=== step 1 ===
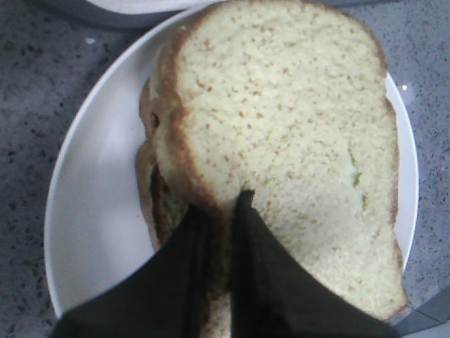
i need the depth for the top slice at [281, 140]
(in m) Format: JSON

{"answer_m": 0.125}

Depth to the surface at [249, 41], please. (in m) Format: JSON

{"answer_m": 0.118}

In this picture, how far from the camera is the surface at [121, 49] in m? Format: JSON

{"answer_m": 0.134}

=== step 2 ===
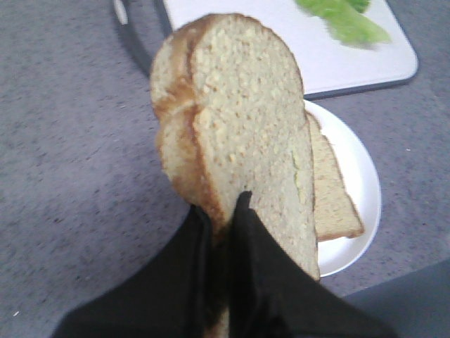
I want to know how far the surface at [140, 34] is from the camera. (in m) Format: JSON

{"answer_m": 0.382}

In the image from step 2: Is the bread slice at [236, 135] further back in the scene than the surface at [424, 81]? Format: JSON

{"answer": false}

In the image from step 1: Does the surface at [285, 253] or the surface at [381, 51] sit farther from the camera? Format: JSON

{"answer": "surface at [381, 51]"}

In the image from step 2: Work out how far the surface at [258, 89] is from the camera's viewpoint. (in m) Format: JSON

{"answer_m": 0.134}

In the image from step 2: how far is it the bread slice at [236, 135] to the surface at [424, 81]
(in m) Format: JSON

{"answer_m": 0.419}

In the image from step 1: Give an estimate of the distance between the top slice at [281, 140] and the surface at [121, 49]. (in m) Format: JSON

{"answer_m": 0.071}

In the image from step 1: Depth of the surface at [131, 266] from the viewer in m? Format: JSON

{"answer_m": 0.141}

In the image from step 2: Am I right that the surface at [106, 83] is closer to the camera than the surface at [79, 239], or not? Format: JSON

{"answer": false}

